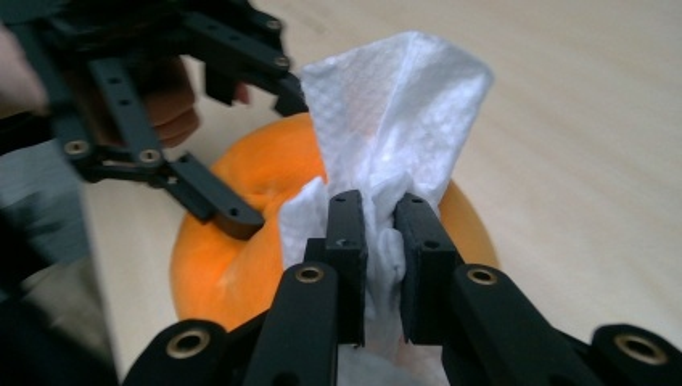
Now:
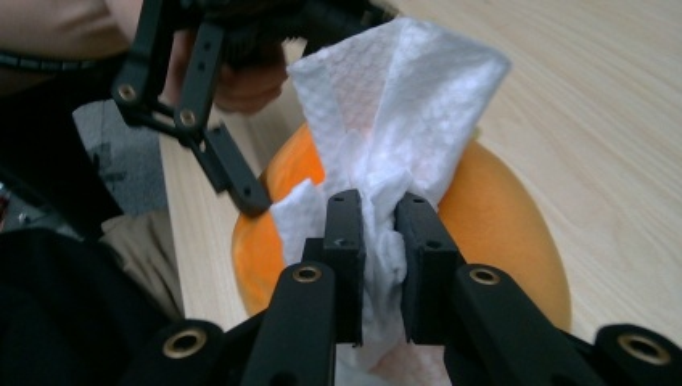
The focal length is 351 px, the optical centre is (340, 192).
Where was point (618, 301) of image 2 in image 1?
[535, 272]
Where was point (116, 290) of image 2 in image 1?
[44, 348]
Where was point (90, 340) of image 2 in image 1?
out of view
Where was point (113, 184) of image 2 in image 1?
[46, 236]
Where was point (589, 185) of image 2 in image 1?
[501, 171]
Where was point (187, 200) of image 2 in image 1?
[114, 237]
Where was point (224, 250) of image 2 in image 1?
[158, 283]
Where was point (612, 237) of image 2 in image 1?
[524, 215]
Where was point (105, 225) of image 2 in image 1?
[29, 280]
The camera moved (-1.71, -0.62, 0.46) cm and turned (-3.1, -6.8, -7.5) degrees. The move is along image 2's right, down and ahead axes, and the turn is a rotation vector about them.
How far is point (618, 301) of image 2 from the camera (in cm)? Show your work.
Match in image 1: (535, 272)
Lens distortion: small
With the camera's turn undone = (535, 272) rotated by (3.1, 6.8, 7.5) degrees = (578, 287)
Parallax in x = 578 - 618 = -40 px
Pixels from centre = 578 - 340 = 238 px
Depth = (focal length * move right - pixels from centre * move ahead) / parallax = (351 * (-1.71) - 238 * 0.46) / (-40) = (-600.21 - 109.48) / (-40) = -709.69 / (-40) = 17.7 cm
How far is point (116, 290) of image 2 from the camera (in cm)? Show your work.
Match in image 1: (44, 348)
Lens distortion: small
With the camera's turn undone = (44, 348) rotated by (3.1, 6.8, 7.5) degrees = (99, 281)
Parallax in x = 99 - 116 = -17 px
Pixels from centre = 99 - 340 = -241 px
Depth = (focal length * move right - pixels from centre * move ahead) / parallax = (351 * (-1.71) - (-241) * 0.46) / (-17) = (-600.21 - (-110.86)) / (-17) = -489.35 / (-17) = 28.8 cm
